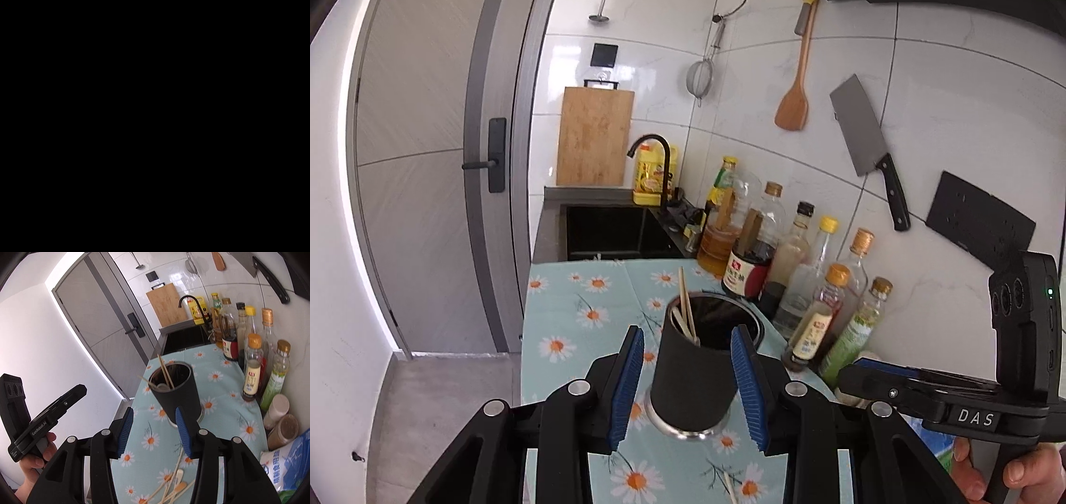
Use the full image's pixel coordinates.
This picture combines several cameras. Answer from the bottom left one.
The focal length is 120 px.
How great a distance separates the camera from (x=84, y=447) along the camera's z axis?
63mm

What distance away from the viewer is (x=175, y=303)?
83.9cm

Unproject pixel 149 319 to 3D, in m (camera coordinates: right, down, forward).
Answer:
(-0.045, -0.579, 1.015)

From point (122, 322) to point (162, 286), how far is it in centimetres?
54.1

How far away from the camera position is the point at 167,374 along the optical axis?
0.302 meters

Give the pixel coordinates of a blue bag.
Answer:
[286,463]

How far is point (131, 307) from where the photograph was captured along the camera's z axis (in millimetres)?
967

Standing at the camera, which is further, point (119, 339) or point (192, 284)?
point (119, 339)

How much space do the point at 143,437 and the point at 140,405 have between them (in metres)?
0.146

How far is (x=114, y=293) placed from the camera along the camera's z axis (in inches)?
34.36

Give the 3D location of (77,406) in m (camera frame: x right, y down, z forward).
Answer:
(-0.926, 0.311, 1.220)

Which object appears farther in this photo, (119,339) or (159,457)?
(119,339)

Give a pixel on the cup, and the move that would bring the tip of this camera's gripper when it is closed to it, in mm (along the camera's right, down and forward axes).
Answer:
(178, 391), offset (48, -15, 103)

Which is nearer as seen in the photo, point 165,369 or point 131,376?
point 165,369

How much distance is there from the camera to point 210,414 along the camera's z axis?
315mm

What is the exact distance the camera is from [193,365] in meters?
0.520

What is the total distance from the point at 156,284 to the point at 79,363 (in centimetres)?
127.6

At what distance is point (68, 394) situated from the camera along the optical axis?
134 millimetres

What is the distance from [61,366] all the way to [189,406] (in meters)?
1.436
